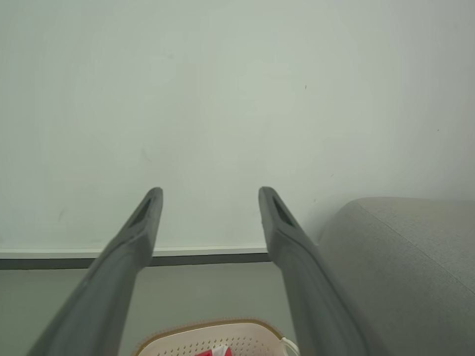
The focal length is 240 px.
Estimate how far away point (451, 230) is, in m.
0.520
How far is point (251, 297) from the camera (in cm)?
70.1
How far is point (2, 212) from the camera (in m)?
0.572
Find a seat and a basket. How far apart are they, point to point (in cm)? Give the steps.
Seat: at (425, 267), depth ≈ 46.8 cm
Basket: at (208, 334), depth ≈ 47.0 cm
Gap across the image ≈ 45.8 cm
Depth gap = 47.0 − 46.8 = 0.2 cm
Straight-line distance = √(gap across the image² + depth gap²) = √(45.8² + 0.2²) = 45.8 cm
